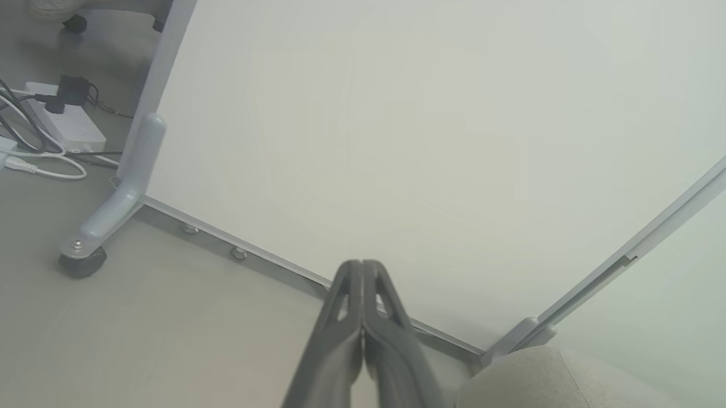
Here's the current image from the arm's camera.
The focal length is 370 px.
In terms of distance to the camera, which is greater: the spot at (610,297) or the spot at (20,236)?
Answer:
the spot at (610,297)
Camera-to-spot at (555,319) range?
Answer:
approximately 93cm
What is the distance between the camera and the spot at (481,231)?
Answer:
approximately 79cm
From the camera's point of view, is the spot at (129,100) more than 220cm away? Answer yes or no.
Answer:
no
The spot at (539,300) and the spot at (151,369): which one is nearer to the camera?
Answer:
the spot at (151,369)
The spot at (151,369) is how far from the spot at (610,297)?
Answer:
approximately 102cm
